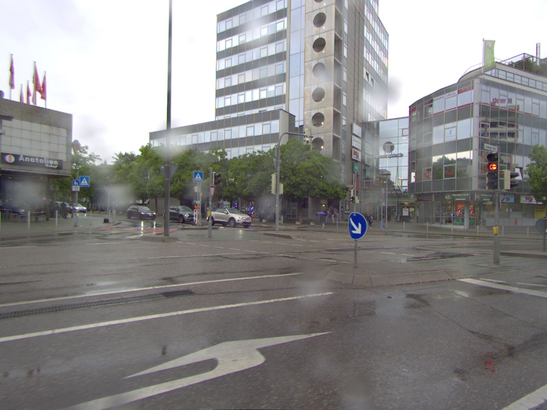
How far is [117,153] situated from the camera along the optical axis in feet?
246

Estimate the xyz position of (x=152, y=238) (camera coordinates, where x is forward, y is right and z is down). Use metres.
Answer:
(13.00, -4.75, 1.26)

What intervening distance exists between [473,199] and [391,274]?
42.9 m

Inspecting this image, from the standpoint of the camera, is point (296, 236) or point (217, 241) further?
point (296, 236)

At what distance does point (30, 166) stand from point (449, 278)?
26.6 meters

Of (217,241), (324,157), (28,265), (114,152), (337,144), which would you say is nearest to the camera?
(28,265)

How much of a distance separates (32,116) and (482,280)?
27.8 m

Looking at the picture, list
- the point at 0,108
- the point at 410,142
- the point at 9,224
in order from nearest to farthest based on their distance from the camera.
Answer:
the point at 9,224 < the point at 0,108 < the point at 410,142

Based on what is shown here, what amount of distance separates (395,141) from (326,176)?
20.3 m

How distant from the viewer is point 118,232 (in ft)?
49.5

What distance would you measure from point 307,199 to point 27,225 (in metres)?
40.7

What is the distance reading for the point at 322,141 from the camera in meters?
48.8

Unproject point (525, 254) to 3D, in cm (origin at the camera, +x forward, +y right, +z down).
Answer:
(1242, 889, 169)

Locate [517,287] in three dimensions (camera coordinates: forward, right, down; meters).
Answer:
(7.10, 4.94, 1.61)

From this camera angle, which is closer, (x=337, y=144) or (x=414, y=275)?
(x=414, y=275)

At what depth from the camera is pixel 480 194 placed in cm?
3951

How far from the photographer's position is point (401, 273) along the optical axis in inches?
287

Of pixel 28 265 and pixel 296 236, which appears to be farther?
pixel 296 236

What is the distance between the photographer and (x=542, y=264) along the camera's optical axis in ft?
33.3

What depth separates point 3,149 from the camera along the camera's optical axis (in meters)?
21.7

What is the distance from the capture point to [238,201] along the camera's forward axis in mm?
57471

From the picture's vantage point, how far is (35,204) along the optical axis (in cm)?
2172

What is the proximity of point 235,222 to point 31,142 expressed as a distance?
51.5ft
